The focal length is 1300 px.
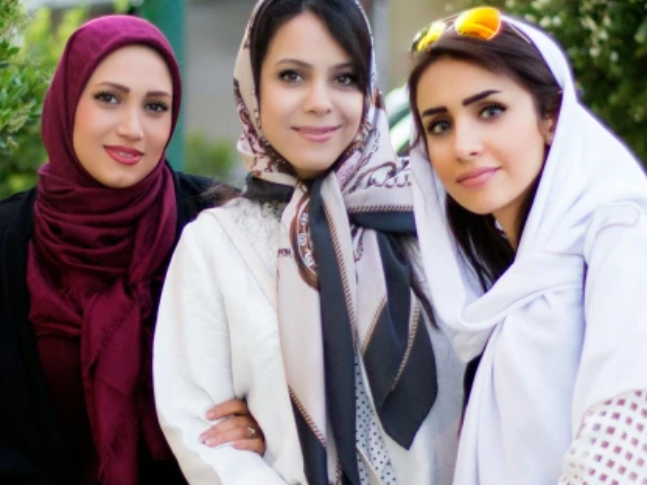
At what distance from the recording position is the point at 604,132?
7.98 feet

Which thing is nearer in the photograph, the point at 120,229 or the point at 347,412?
the point at 347,412

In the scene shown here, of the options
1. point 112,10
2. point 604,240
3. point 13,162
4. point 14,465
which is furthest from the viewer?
point 112,10

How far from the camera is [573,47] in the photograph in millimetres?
4445

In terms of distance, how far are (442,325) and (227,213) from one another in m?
0.54

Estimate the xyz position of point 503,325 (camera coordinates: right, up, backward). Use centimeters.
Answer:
(33, -15, -238)

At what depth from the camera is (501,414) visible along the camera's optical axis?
236cm

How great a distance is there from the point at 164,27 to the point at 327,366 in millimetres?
2657

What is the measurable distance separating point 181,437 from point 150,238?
62cm

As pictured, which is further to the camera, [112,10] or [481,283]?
[112,10]

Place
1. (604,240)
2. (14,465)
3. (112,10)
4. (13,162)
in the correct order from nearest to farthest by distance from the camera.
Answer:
(604,240), (14,465), (13,162), (112,10)

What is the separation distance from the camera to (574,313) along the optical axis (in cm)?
233

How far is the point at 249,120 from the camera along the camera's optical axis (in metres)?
2.93

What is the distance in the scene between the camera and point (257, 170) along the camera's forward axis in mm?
2908

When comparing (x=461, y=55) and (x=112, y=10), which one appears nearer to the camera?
(x=461, y=55)

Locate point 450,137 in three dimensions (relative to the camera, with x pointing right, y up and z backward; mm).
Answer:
(243, 202, -2511)

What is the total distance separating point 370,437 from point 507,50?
2.78 ft

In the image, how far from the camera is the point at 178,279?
2.82 meters

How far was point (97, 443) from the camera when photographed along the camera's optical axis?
2.99 meters

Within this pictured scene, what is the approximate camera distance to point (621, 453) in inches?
83.7

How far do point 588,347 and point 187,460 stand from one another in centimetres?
95

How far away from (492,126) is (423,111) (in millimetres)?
159

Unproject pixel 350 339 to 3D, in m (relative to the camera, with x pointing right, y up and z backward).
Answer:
(0.06, -0.20, -2.65)
